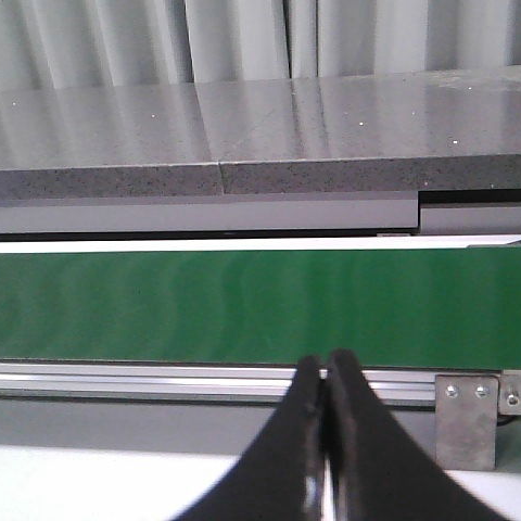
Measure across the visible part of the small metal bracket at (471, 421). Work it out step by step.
Physical span ≈ 3.2 cm
Edge pixels: (436, 421), (496, 421)
Span in pixels = 496 - 436 = 60 px
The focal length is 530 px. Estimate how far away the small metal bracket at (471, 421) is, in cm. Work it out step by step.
Distance = focal length · physical span / span in pixels = 530 · 3.2 / 60 = 28.3 cm
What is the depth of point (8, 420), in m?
0.386
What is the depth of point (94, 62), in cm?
108.2
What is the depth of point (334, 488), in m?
0.096
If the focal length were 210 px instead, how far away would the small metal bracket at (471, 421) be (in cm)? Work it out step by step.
Distance = focal length · physical span / span in pixels = 210 · 3.2 / 60 = 11.2 cm
